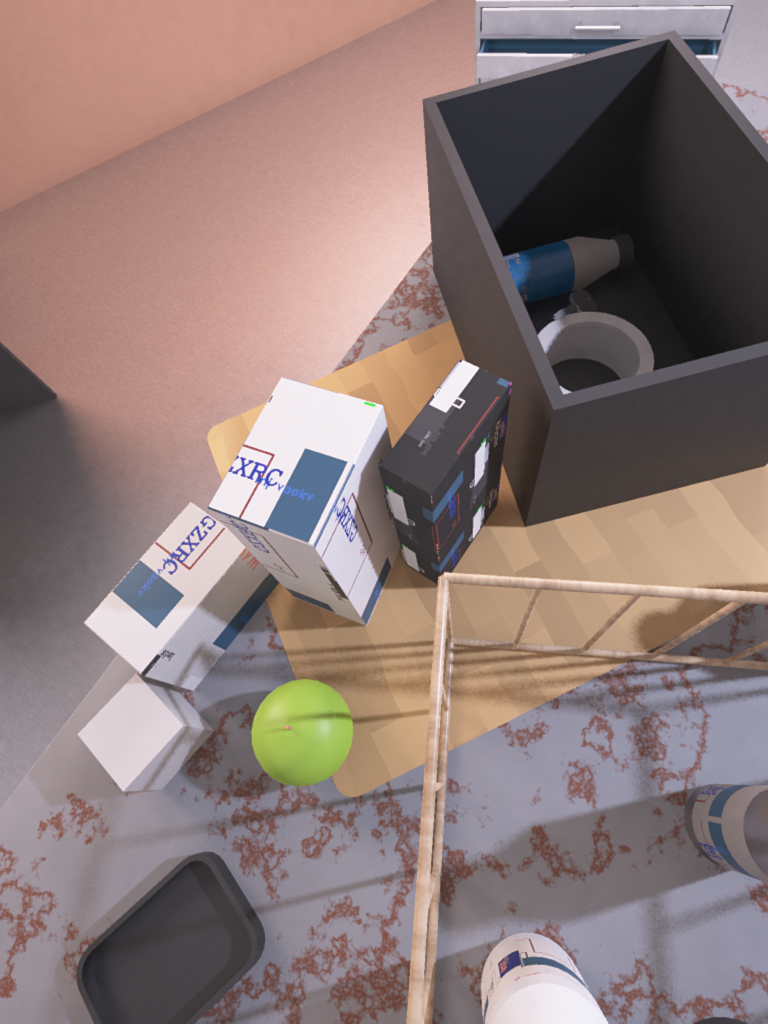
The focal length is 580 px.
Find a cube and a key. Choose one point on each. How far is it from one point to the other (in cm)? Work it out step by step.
Cube: pixel (145, 734), depth ≈ 39.4 cm
Key: pixel (578, 304), depth ≈ 50.3 cm
Offset across the image ≈ 46.7 cm
Depth offset = 50.3 - 39.4 = 10.9 cm
Distance = √(offset across the image² + depth offset²) = √(46.7² + 10.9²) = 48.0 cm
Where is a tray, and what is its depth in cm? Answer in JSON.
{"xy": [173, 949], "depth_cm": 38.4}
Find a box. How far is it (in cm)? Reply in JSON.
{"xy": [448, 469], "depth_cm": 31.6}
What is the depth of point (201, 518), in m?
0.42
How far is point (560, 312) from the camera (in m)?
0.49
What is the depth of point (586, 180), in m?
0.54
